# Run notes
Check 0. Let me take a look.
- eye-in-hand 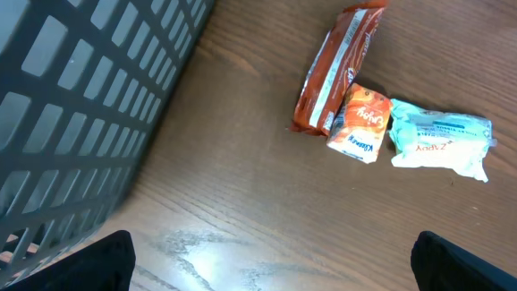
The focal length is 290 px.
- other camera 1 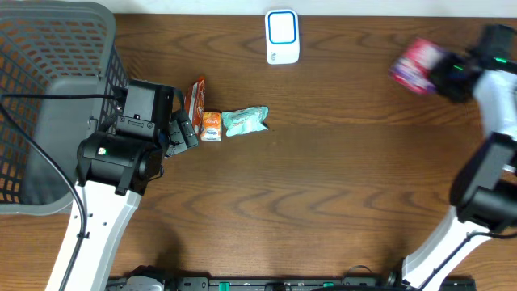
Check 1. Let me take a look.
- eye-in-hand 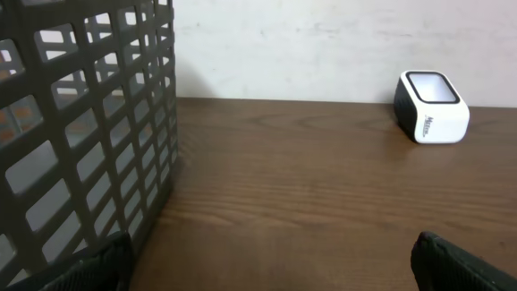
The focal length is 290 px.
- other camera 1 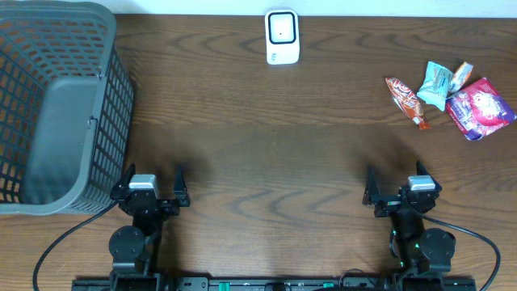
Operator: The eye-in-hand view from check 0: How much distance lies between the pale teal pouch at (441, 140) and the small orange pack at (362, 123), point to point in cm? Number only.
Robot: 8.4
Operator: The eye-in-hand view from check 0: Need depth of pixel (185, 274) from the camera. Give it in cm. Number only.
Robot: 32.5
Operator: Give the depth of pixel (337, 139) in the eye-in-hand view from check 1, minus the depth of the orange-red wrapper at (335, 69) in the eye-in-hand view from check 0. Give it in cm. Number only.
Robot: 17.2
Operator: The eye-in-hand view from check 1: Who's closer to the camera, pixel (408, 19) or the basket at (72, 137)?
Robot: basket at (72, 137)
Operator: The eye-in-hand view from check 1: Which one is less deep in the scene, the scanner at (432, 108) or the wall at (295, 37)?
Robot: scanner
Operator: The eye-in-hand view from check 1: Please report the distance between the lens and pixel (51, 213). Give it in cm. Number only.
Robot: 14.9
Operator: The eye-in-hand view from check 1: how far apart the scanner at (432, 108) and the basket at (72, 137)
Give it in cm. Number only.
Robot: 47.0
